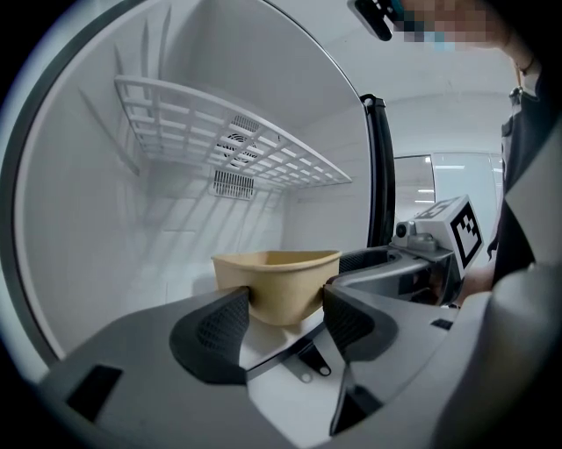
1. the depth at the black door seal seen at column 377, row 174? Answer in a sentence.
The depth of the black door seal seen at column 377, row 174 is 23.2 cm.
2. Need depth of the spot at pixel column 192, row 181 from the camera. Answer in a sentence.
The camera sees the spot at pixel column 192, row 181 at a depth of 21.2 cm.
3. How far is the spot at pixel column 192, row 181 to the black door seal seen at column 377, row 174? Answer in a sentence.
The distance from the spot at pixel column 192, row 181 to the black door seal seen at column 377, row 174 is 36.5 cm.
4. What is the distance between the camera and the container seen at column 279, row 281? Answer in a sentence.
The camera sees the container seen at column 279, row 281 at a depth of 8.0 cm.
